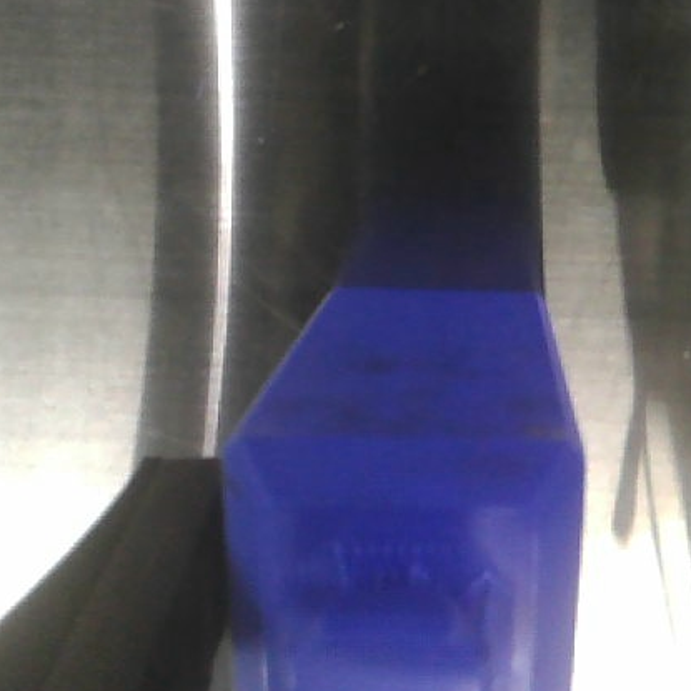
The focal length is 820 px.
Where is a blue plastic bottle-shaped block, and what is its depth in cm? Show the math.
Position in the image: (402, 467)
Endpoints: (227, 500), (581, 500)
Size in the image = 581 - 227 = 354 px
Real size: about 4.2 cm
Depth = focal length * real size / size in the image = 820 * 4.2 / 354 = 9.7 cm
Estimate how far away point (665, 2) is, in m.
0.148
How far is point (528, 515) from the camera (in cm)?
9.5
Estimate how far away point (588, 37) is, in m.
0.149
